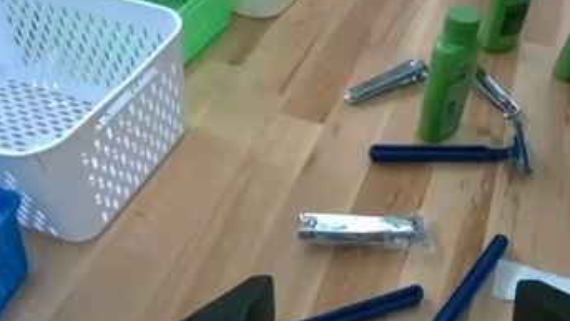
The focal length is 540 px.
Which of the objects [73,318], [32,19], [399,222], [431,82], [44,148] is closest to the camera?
[44,148]

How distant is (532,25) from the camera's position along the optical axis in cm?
50.9

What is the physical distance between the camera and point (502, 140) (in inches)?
15.55

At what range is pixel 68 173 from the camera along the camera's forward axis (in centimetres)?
29.9

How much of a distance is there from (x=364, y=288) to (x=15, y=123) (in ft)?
0.937

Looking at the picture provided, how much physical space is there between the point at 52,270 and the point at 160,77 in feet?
0.433

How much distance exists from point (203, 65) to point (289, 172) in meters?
0.145

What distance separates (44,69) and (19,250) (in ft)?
0.631

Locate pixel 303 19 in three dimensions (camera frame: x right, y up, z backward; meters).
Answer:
(0.019, 0.131, -0.522)

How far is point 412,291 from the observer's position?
0.298m

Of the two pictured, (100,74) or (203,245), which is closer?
(203,245)

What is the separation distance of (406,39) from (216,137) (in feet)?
0.674

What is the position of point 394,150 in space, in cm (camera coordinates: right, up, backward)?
(7.9, 0.7, -38.4)

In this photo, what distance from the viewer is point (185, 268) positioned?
0.326 metres

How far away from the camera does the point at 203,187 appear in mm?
373

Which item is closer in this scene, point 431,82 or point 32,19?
point 431,82

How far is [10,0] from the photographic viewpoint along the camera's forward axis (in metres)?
0.425

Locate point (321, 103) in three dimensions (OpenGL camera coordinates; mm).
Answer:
(30, 44, -433)

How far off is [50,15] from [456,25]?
0.935 feet

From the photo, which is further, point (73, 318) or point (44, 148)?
point (73, 318)

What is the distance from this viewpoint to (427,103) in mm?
378

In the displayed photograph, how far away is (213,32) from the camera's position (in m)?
0.493

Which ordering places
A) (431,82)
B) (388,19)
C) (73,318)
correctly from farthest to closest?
(388,19) → (431,82) → (73,318)
